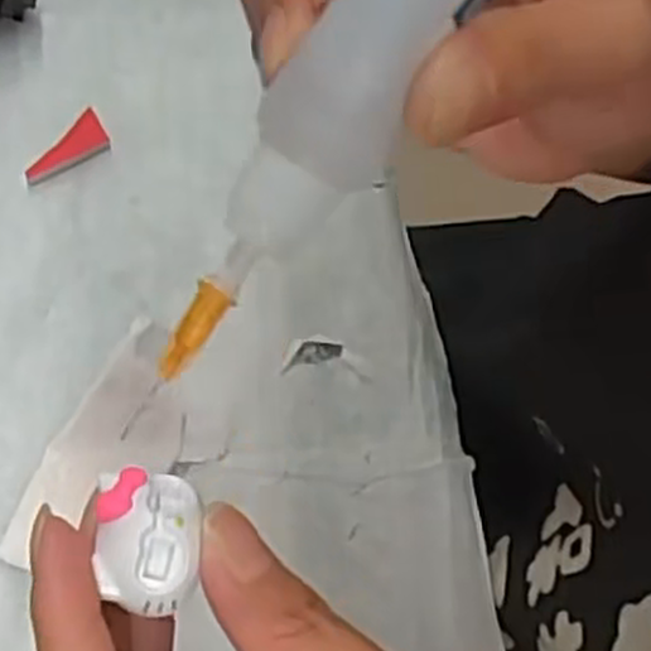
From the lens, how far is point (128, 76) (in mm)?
371

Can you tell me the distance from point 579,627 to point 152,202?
0.19 m

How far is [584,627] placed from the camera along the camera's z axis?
27.2 cm

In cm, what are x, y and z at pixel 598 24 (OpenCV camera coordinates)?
(4.7, -5.2, 17.2)

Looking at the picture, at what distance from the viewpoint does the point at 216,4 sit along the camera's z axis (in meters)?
0.38

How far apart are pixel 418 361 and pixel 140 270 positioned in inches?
3.95

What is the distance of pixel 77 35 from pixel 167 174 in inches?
2.89

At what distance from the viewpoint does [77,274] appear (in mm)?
343

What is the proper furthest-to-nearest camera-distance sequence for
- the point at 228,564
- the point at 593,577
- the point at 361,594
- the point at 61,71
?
the point at 61,71 > the point at 361,594 > the point at 593,577 > the point at 228,564

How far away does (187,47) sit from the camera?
1.233ft

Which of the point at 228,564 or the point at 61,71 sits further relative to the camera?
the point at 61,71

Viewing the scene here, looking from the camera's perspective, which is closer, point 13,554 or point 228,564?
point 228,564

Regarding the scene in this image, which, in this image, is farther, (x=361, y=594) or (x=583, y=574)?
(x=361, y=594)

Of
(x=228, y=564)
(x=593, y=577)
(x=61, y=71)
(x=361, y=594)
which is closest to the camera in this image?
(x=228, y=564)

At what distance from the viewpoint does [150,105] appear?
0.37 meters

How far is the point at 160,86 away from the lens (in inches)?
14.56

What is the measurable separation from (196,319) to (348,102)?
0.141 feet

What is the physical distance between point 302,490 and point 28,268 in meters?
0.12

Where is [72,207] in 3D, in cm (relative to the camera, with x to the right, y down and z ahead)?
(-9.0, -4.2, 35.0)

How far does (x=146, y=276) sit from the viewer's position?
13.65 inches

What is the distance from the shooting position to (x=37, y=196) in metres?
0.35

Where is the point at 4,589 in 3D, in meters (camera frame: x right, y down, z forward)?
(-0.098, 0.080, 0.305)
